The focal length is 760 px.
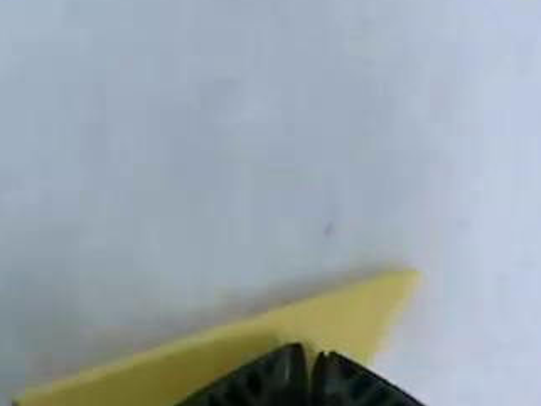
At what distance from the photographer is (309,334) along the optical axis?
13.8cm

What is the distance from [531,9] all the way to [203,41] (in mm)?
64

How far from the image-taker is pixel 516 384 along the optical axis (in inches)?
5.73

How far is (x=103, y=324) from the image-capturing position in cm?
14.1

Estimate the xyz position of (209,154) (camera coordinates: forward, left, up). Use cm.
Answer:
(14.4, 1.1, 0.9)

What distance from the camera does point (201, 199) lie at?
14.3 centimetres

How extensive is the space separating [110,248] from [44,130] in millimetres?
24

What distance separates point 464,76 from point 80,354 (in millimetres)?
89

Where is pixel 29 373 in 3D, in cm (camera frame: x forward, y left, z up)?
(14.0, 4.3, -3.1)

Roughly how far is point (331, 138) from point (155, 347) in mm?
51

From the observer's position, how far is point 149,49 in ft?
0.471

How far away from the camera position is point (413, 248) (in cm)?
14.5

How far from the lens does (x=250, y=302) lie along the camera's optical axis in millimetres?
142

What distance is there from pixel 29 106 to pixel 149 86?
2.1 cm

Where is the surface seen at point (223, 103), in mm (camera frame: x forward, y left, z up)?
(144, 9, 19)

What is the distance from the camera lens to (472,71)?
5.81 inches

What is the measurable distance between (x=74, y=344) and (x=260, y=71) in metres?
0.061

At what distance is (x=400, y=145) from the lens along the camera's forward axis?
0.479 feet
